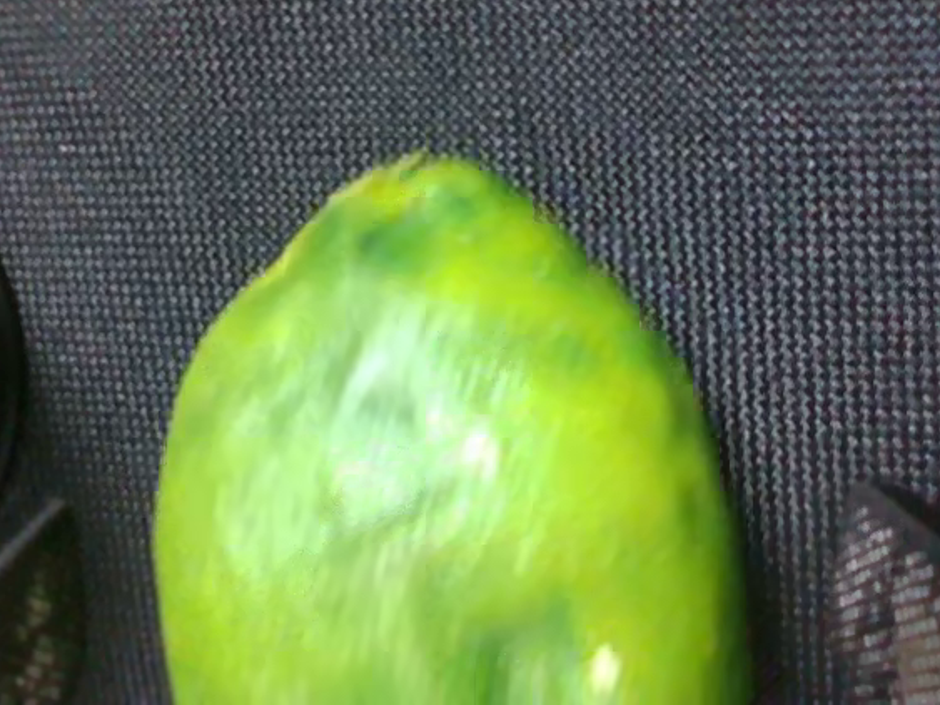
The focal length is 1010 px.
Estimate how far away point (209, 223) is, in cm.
14.9
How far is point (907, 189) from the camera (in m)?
0.127
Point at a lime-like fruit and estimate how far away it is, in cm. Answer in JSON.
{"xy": [443, 456], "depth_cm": 9.0}
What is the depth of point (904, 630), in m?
0.115
